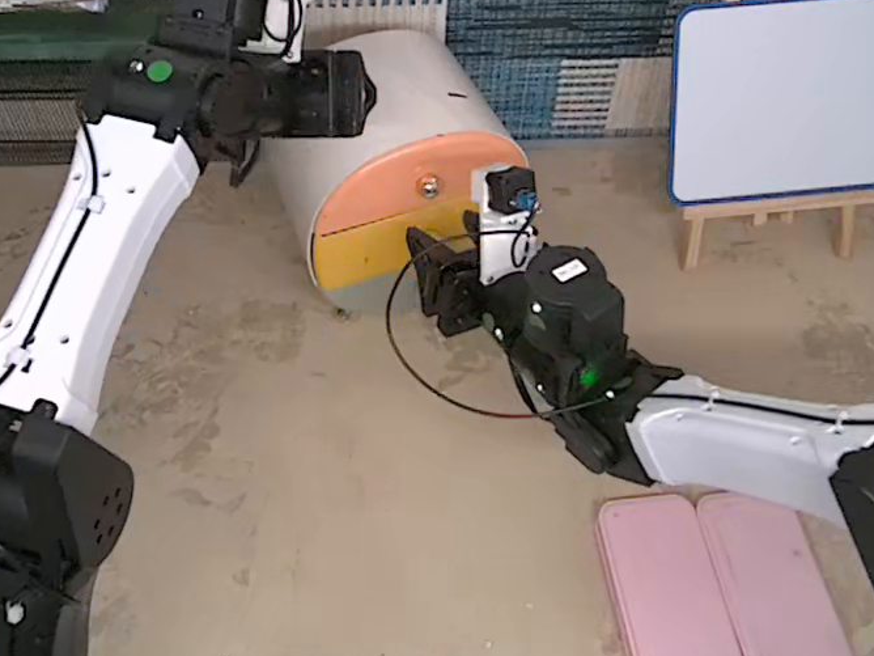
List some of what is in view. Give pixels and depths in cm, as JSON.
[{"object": "green book", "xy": [161, 32], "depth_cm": 64.9}, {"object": "blue framed whiteboard", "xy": [839, 88], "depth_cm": 102.4}]
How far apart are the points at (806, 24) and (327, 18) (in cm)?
50.8
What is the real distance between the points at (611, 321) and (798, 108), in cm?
48.7
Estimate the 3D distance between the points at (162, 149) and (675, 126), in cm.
64.1
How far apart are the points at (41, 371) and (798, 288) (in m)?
0.856
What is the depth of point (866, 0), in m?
1.016
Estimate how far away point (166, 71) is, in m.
0.592
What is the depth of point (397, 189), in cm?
89.9
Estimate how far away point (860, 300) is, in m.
1.085
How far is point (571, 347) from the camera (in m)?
0.706
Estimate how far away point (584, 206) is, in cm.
122.4
